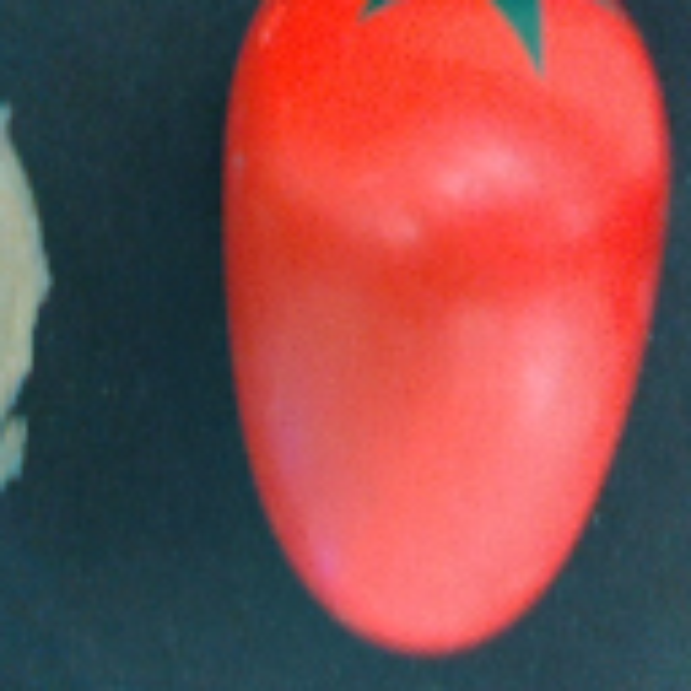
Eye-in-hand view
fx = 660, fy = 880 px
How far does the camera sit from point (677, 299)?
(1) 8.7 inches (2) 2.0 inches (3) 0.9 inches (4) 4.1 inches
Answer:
(4)
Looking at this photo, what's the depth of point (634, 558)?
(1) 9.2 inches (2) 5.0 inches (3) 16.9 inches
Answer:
(2)
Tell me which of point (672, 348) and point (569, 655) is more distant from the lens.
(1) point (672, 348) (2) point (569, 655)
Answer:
(2)
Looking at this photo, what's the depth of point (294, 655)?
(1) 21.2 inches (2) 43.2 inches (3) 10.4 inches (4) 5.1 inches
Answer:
(4)
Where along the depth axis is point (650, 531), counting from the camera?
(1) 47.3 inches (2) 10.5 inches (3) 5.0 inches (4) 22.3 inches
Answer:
(3)
